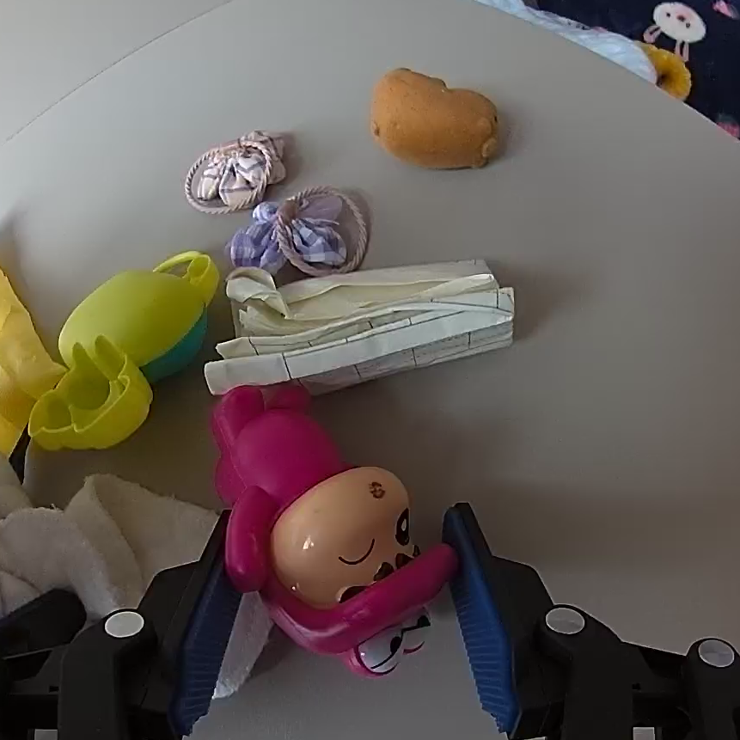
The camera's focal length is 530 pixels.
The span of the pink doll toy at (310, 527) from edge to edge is 3.4 cm.
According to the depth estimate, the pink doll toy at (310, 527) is 9.4 cm from the camera.
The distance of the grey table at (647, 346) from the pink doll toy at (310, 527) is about 10.7 cm.
